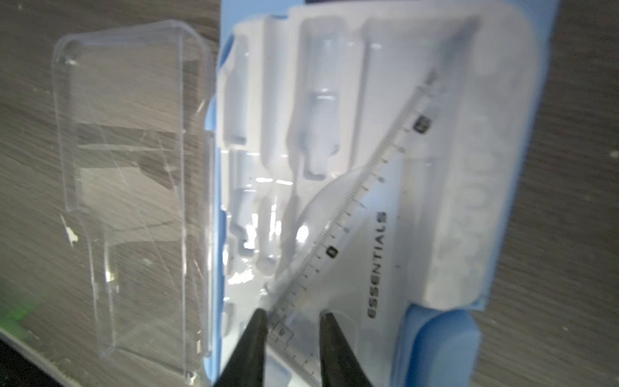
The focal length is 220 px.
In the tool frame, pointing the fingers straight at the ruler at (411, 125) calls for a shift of 0.034 m to the right and 0.076 m up.
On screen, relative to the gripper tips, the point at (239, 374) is lower.
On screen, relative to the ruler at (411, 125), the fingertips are lower.
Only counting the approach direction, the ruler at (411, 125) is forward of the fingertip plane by 0.006 m.
